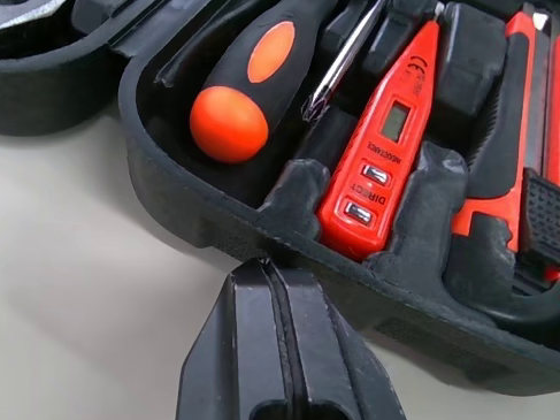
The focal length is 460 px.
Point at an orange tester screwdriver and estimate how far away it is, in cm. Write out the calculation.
Pixel: (250, 90)
Opposite edges: (234, 43), (300, 84)
Size in the image = √((300 − 234)² + (84 − 43)²) = 78 px
Actual size ≈ 2.0 cm
Depth = focal length × actual size ÷ size in the image = 460 × 2.0 ÷ 78 = 11.8 cm
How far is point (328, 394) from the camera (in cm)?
5.9
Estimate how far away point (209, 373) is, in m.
0.063
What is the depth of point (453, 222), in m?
0.111
